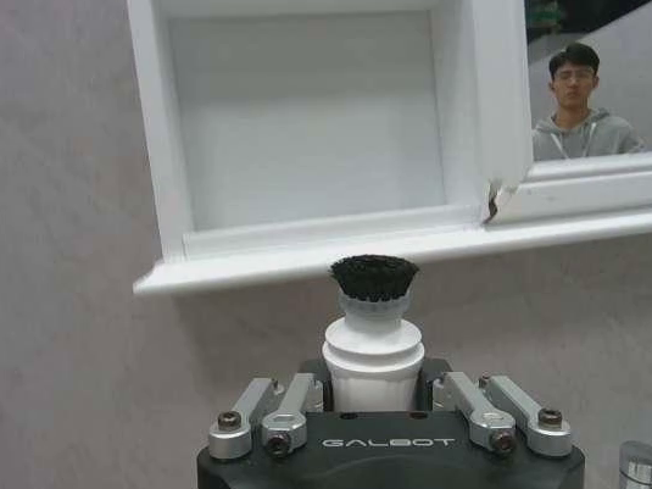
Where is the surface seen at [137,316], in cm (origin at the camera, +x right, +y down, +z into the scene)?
(-19.6, 7.5, 50.4)

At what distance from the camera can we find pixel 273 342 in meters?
0.517

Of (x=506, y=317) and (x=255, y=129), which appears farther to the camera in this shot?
(x=506, y=317)

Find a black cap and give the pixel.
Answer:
(374, 278)

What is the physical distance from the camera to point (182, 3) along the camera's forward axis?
17.38 inches

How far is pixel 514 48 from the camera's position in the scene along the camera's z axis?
0.424 metres

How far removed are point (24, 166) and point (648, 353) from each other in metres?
0.743

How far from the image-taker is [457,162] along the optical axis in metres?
0.484

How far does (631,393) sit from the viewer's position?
578 mm

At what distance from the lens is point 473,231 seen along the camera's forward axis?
43.5 cm

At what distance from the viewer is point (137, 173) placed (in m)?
0.499

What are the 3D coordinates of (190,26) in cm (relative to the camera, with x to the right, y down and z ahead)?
(-13.1, -21.1, 47.5)

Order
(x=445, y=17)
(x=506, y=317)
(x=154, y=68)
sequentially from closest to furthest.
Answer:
1. (x=154, y=68)
2. (x=445, y=17)
3. (x=506, y=317)

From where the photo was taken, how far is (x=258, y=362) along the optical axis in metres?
0.518

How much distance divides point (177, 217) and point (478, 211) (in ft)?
0.882

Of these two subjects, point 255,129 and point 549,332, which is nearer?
point 255,129

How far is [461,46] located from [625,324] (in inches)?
15.60

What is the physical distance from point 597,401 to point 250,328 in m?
0.437
